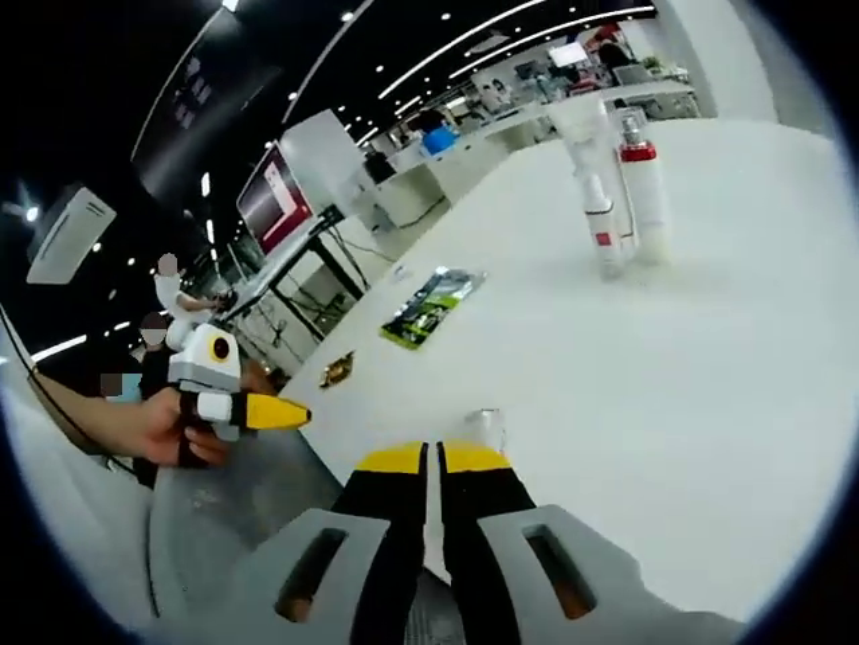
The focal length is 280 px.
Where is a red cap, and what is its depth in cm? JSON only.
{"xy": [639, 153], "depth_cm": 16.8}
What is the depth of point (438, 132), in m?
2.639
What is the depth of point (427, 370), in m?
0.324
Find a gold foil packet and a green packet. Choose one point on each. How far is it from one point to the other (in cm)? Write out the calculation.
Gold foil packet: at (336, 367), depth: about 43.5 cm
Green packet: at (430, 301), depth: about 43.2 cm
Gap across the image: about 18.4 cm
Depth gap = 43.5 - 43.2 = 0.3 cm
Total distance = sqrt(gap across the image^2 + depth gap^2) = sqrt(18.4^2 + 0.3^2) = 18.4 cm
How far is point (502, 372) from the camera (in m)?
0.265
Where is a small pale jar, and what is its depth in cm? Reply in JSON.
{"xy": [483, 426], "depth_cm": 22.9}
